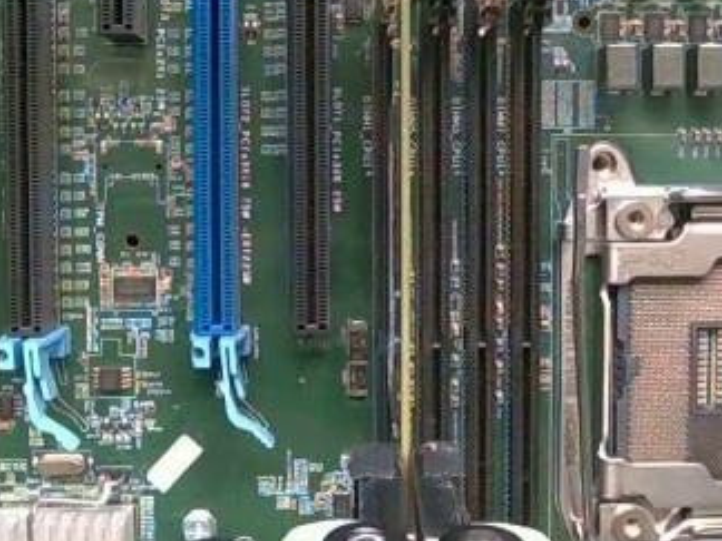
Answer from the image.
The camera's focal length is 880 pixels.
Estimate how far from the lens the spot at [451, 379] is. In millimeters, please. 202 millimeters
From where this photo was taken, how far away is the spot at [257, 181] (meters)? 0.198 meters
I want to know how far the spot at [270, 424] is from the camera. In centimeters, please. 20.4 centimeters
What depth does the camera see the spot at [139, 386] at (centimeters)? 20.1 centimeters
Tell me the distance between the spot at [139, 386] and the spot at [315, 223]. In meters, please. 0.055 meters
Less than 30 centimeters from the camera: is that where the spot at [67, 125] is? Yep
